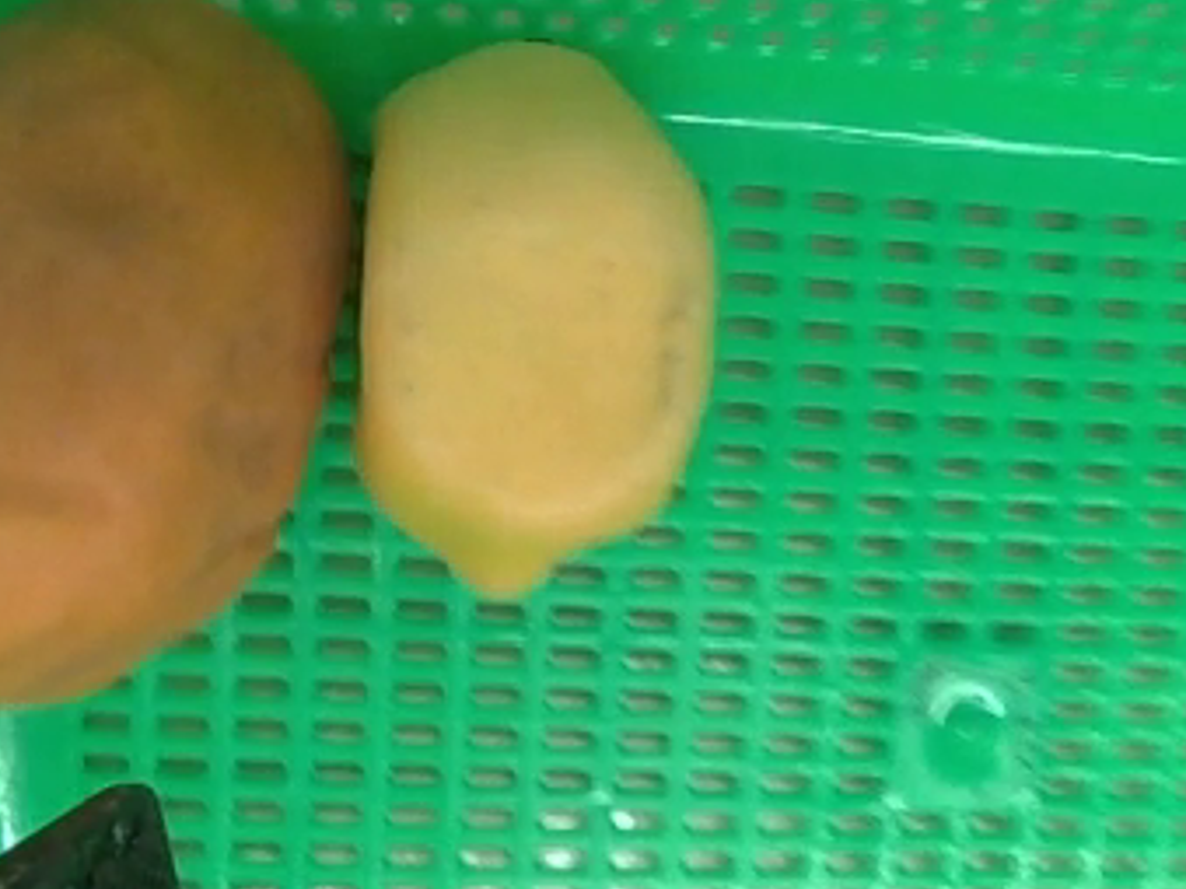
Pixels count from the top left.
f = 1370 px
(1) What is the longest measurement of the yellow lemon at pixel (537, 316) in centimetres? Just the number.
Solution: 6.9
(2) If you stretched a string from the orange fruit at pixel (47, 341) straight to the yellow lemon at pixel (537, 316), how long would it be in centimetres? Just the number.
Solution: 5.2
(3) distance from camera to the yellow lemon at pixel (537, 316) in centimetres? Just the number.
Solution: 16.0
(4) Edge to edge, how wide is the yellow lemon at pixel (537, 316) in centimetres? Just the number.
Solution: 4.2
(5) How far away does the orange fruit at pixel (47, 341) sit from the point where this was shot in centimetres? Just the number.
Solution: 13.9
